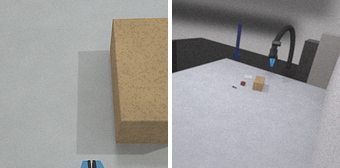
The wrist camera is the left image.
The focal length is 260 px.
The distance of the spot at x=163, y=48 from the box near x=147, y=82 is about 47 mm.
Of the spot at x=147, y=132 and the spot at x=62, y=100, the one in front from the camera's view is the spot at x=147, y=132.
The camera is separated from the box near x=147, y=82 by 250 mm.
